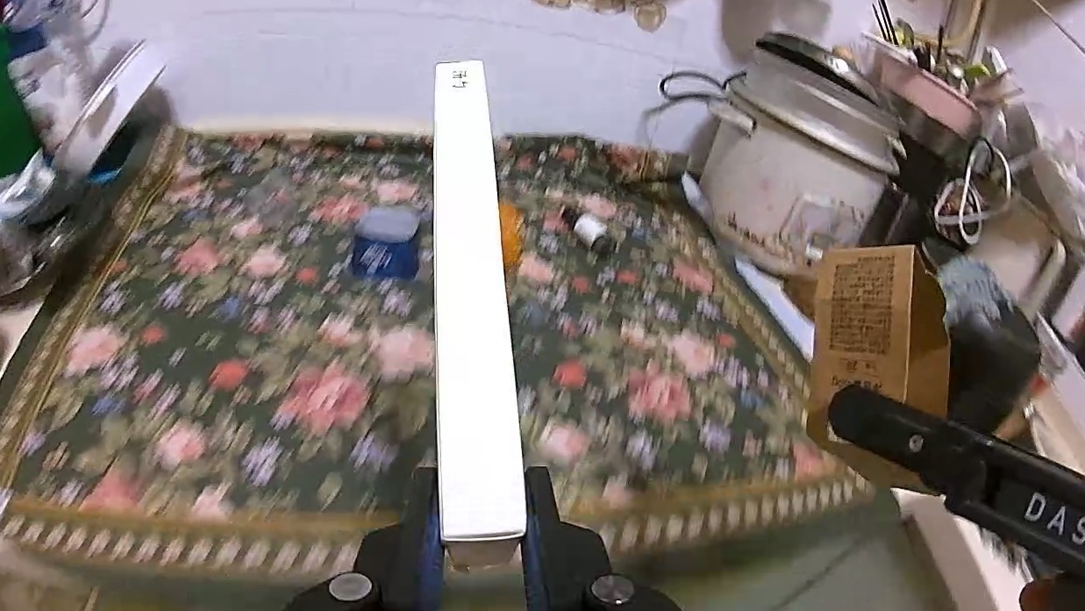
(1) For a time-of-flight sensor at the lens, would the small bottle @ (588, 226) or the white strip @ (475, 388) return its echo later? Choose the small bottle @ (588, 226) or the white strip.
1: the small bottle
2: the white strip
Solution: 1: the small bottle
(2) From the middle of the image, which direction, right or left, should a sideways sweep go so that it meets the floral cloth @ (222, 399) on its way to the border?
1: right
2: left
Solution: 2: left
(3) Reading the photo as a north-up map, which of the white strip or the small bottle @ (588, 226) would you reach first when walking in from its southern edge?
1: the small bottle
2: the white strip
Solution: 2: the white strip
